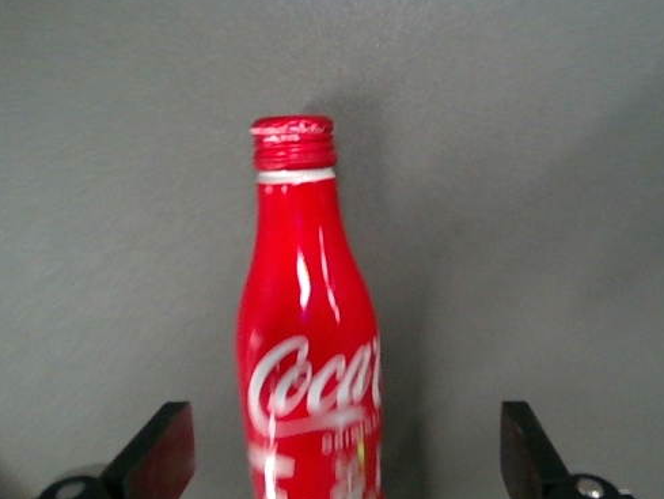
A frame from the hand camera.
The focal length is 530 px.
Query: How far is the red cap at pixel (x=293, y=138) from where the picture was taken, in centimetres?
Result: About 16.4 centimetres.
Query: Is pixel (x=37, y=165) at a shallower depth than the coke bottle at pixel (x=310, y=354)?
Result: Nope.
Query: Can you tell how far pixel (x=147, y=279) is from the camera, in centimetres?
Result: About 22.0 centimetres.
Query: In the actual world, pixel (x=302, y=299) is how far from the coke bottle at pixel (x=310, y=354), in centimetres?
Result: About 1.7 centimetres.
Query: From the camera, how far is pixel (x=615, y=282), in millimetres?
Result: About 211 millimetres.
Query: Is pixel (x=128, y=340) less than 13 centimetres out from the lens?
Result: Nope.
